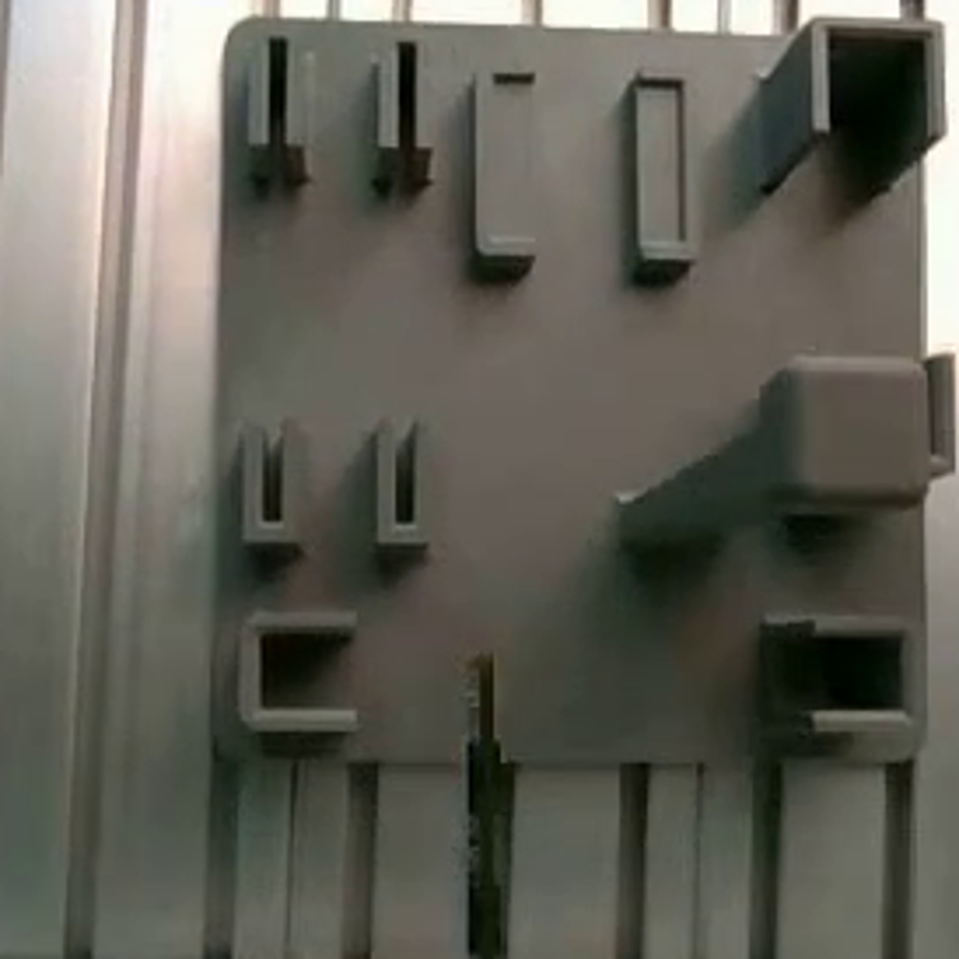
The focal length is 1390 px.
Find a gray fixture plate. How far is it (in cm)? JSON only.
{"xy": [572, 379], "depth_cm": 40.3}
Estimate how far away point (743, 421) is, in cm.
40.4
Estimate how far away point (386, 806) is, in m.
0.40
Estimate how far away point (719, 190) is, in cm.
40.8
